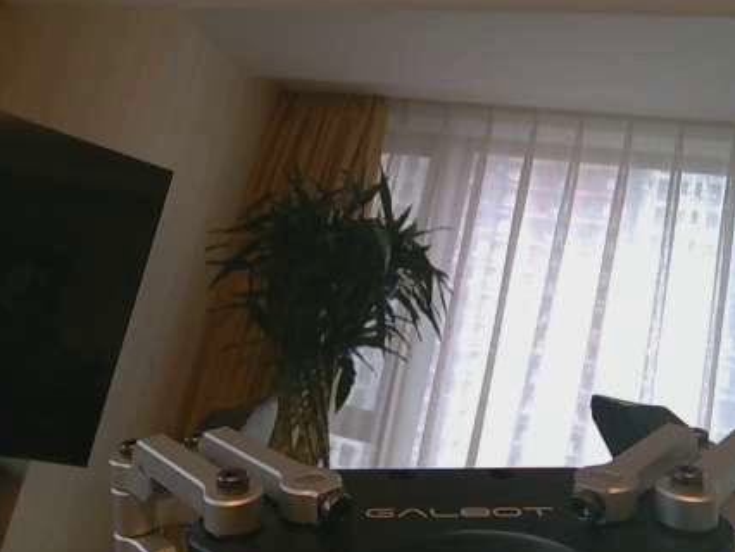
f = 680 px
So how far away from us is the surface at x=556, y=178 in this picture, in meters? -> 2.68 metres
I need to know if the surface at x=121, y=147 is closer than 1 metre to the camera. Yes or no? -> no
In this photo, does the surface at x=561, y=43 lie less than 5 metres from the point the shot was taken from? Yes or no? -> yes
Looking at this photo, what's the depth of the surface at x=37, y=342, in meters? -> 1.99 metres
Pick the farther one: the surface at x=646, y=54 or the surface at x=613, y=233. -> the surface at x=613, y=233
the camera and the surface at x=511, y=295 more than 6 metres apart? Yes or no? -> no
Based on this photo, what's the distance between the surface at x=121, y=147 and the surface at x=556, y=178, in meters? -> 1.63 metres
